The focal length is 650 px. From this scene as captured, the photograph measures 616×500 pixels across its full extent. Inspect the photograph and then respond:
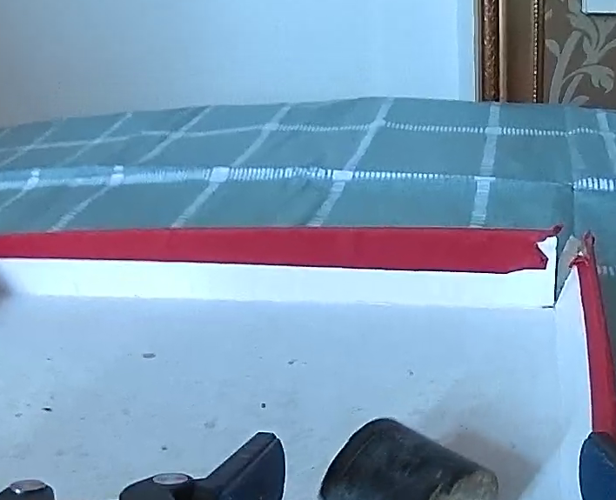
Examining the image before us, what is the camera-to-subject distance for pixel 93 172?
0.492 m

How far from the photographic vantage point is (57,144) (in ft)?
1.968

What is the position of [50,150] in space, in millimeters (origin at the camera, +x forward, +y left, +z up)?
(589, 250, 97)

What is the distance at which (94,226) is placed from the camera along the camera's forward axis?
16.21 inches

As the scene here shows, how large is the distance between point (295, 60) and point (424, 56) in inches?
6.59

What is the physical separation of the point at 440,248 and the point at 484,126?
252mm

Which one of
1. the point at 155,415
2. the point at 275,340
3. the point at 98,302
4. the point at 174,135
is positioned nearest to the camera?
the point at 155,415

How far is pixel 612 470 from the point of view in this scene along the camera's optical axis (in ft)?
0.340

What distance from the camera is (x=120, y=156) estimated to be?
0.521m

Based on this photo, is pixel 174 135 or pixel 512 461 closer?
pixel 512 461

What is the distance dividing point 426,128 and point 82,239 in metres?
0.282

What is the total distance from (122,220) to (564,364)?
11.57 inches

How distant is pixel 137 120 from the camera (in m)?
0.617

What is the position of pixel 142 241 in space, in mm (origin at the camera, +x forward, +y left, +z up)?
(309, 81, 5)

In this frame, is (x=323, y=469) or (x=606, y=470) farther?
(x=323, y=469)

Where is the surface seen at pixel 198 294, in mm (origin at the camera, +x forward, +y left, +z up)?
(304, 52, -20)

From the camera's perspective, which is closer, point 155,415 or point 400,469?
point 400,469

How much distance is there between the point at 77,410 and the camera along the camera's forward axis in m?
0.248

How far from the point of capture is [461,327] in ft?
0.843

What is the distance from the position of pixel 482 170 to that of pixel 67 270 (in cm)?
26.2

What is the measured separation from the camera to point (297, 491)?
0.198 m

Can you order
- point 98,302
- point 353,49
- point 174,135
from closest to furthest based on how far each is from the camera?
point 98,302, point 174,135, point 353,49

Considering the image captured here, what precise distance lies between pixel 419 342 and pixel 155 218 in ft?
0.715
